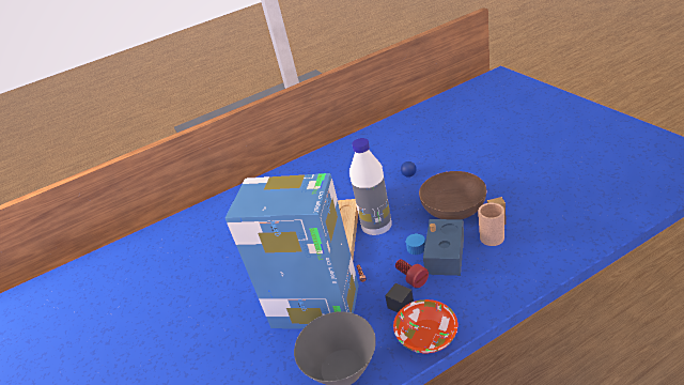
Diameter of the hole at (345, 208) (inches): 1.0
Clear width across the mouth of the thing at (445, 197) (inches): 5.0
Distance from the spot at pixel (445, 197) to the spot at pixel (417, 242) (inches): 6.1
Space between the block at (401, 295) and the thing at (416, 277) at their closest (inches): 0.7
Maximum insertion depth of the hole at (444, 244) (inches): 0.2
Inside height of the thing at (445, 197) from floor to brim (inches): 1.7
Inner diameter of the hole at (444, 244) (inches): 0.8
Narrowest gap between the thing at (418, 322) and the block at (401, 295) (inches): 0.2
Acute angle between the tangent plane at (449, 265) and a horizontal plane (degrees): 90
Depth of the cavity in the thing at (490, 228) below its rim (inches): 2.3
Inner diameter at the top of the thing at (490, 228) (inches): 1.5
